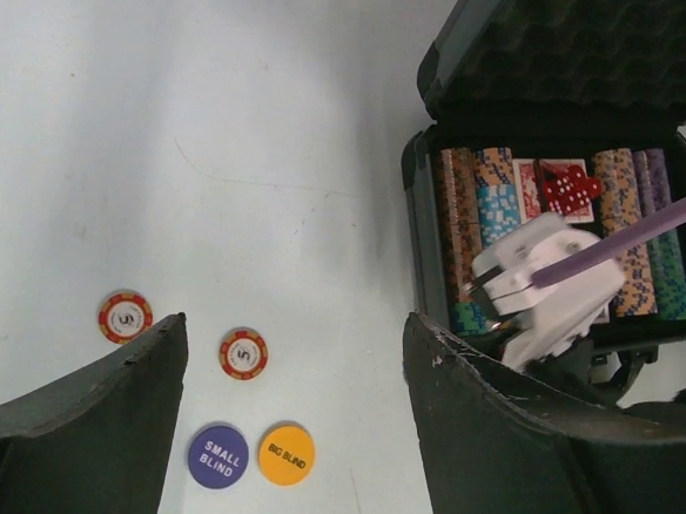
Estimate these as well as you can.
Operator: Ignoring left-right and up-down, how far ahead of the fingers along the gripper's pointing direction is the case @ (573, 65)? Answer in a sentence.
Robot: Ignoring sideways offset, the case @ (573, 65) is ahead of the fingertips along the approach axis by 32.2 cm.
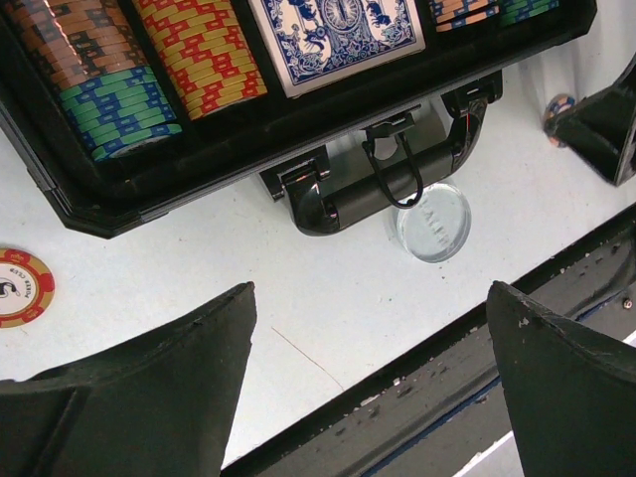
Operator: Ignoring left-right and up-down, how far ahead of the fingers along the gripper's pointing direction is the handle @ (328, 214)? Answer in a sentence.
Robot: Ignoring sideways offset, the handle @ (328, 214) is ahead of the fingertips along the approach axis by 9.0 cm.
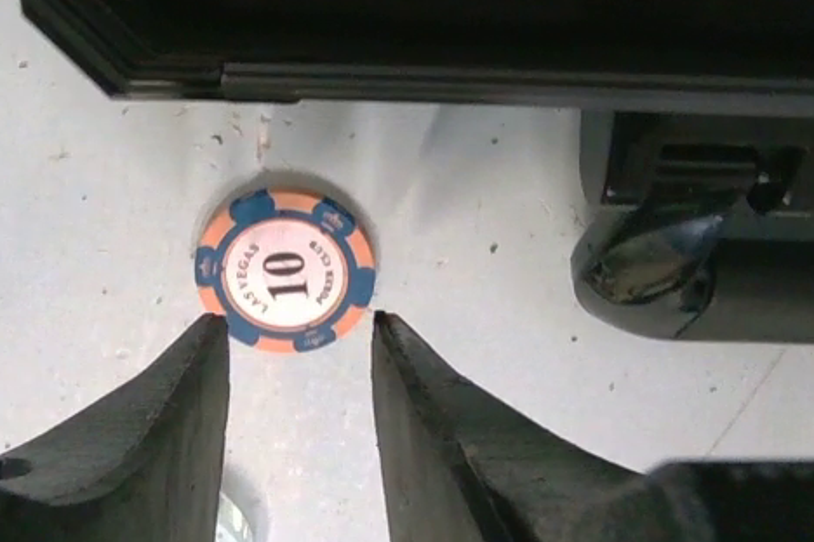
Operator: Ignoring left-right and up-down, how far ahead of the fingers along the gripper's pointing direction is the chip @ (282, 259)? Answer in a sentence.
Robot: Ignoring sideways offset, the chip @ (282, 259) is ahead of the fingertips along the approach axis by 2.2 cm.
